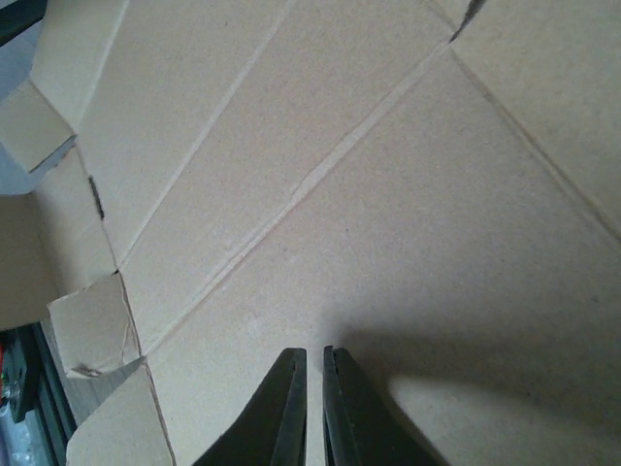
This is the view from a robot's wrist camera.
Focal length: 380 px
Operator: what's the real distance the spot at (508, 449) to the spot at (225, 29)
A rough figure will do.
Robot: 145 millimetres
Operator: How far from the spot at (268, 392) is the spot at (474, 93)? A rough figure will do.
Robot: 70 millimetres
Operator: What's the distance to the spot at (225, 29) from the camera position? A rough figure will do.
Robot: 132 millimetres
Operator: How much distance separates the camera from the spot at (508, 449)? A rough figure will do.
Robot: 70 millimetres
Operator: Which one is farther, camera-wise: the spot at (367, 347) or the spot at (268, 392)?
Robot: The spot at (367, 347)
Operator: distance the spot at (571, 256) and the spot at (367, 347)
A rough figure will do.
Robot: 48 millimetres
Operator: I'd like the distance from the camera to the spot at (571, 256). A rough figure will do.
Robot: 64 millimetres
